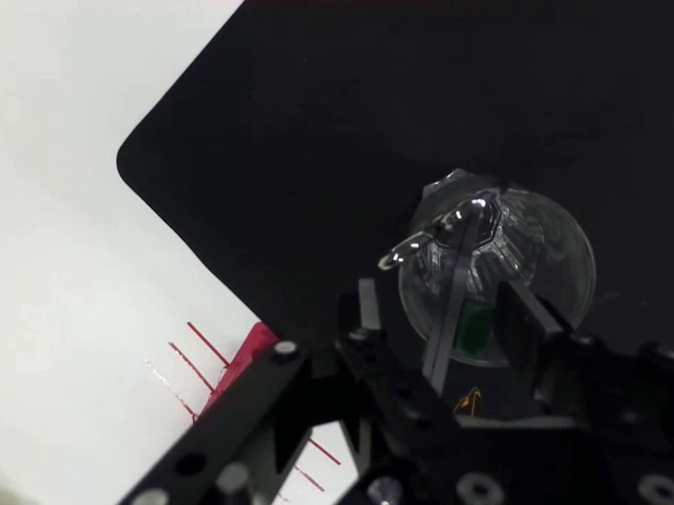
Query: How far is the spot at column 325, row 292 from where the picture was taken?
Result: approximately 33.8 centimeters
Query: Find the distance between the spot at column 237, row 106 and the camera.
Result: approximately 30.6 centimeters
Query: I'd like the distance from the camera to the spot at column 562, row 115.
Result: approximately 28.1 centimeters
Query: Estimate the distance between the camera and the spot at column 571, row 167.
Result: approximately 29.0 centimeters
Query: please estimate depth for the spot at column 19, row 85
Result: approximately 32.3 centimeters
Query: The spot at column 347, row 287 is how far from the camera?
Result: approximately 33.4 centimeters
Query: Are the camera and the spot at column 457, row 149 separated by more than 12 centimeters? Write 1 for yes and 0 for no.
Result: 1
